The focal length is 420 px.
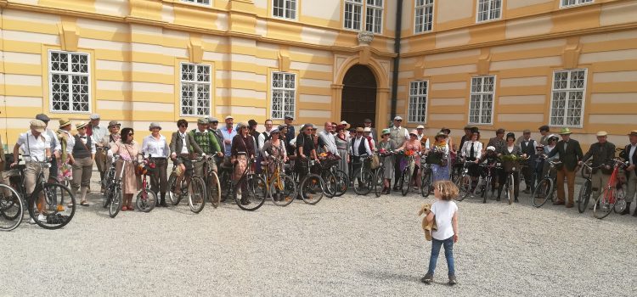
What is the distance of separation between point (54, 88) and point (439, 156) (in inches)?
433

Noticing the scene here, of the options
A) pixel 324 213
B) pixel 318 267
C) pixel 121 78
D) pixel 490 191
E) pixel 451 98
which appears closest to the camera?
pixel 318 267

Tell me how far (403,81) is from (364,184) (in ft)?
31.3

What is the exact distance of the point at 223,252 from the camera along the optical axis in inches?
217

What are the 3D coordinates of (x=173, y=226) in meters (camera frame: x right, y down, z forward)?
(-2.31, 1.25, 6.73)

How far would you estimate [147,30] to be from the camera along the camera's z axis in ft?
43.5

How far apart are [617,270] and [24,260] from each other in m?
7.29

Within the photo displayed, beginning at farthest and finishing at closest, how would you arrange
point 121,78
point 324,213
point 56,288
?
point 121,78
point 324,213
point 56,288

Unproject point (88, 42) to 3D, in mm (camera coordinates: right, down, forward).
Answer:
(-6883, -3193, 12633)

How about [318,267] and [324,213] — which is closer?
[318,267]

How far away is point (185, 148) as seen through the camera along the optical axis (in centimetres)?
809

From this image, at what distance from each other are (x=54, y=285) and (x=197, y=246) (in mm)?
1766

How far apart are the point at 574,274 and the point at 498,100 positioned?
35.7 feet

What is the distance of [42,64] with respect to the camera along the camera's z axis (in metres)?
12.1

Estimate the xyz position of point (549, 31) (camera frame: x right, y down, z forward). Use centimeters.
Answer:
(741, -374, 1350)

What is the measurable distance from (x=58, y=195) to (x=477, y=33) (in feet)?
46.8

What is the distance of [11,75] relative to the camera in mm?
11742

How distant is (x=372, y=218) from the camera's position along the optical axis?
25.3ft

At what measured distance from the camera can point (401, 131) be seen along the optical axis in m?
10.6

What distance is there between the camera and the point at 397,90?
61.6 ft

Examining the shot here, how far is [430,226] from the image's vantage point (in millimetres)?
4566

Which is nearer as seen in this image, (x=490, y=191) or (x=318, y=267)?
(x=318, y=267)

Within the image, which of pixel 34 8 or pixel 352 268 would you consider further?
pixel 34 8
